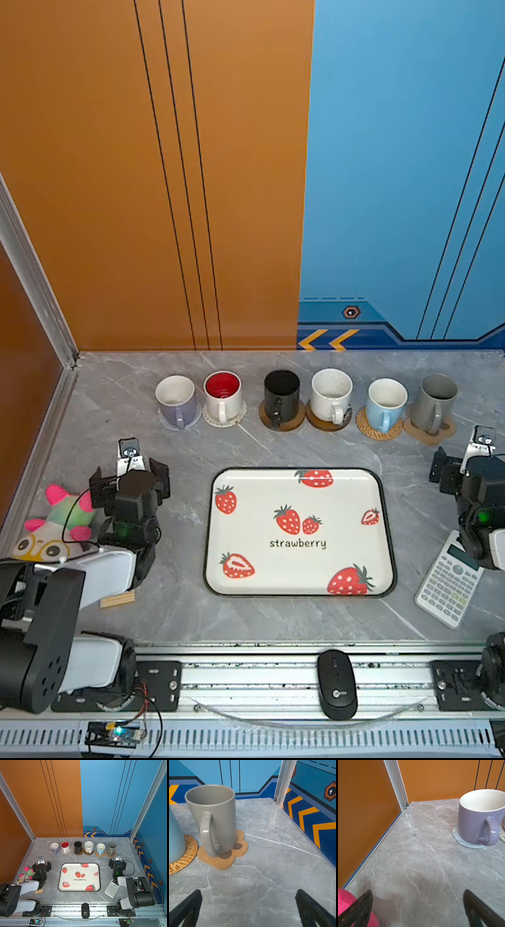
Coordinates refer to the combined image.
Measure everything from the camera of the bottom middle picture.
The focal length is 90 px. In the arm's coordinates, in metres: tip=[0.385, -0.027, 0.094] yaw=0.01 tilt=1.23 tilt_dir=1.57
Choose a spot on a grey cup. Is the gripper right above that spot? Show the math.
Grey cup: pixel (215, 818)
Spot straight below the gripper: (246, 911)
Offset right in the image ≈ -0.054 m
Offset up in the image ≈ 0.098 m
Image right, in the arm's axes = (cos(yaw), sin(yaw)) = (cos(0.01), sin(0.01)) = (1.000, 0.010)
Image up, in the arm's axes = (-sin(yaw), cos(yaw)) = (-0.010, 1.000)
Move = offset right * image right + offset up * image up = -0.054 * (1.000, 0.010) + 0.098 * (-0.010, 1.000) = (-0.055, 0.097) m
Target = tip + move = (0.385, -0.027) + (-0.055, 0.097) = (0.330, 0.070) m
Distance to move = sqrt((-0.055)^2 + 0.097^2) = 0.112 m
Lined up (within 0.02 m)? 0.112 >= 0.02, so no
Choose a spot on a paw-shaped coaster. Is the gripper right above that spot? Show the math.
Paw-shaped coaster: pixel (223, 861)
Spot straight below the gripper: (246, 911)
Offset right in the image ≈ -0.052 m
Offset up in the image ≈ 0.085 m
Image right, in the arm's axes = (cos(yaw), sin(yaw)) = (cos(0.01), sin(0.01)) = (1.000, 0.010)
Image up, in the arm's axes = (-sin(yaw), cos(yaw)) = (-0.010, 1.000)
Move = offset right * image right + offset up * image up = -0.052 * (1.000, 0.010) + 0.085 * (-0.010, 1.000) = (-0.053, 0.084) m
Target = tip + move = (0.385, -0.027) + (-0.053, 0.084) = (0.332, 0.057) m
Distance to move = sqrt((-0.053)^2 + 0.084^2) = 0.099 m
Lined up (within 0.02 m)? 0.099 >= 0.02, so no
